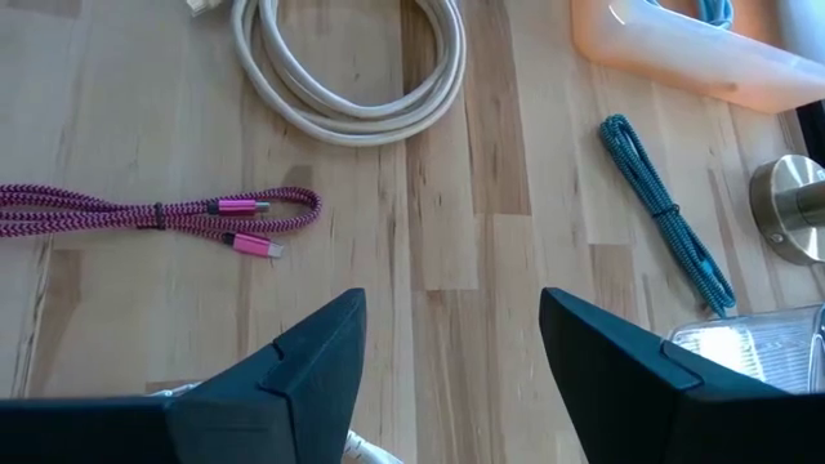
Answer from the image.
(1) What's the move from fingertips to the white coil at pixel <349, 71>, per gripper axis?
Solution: Left: 5.8 cm / up: 6.0 cm / forward: 19.7 cm.
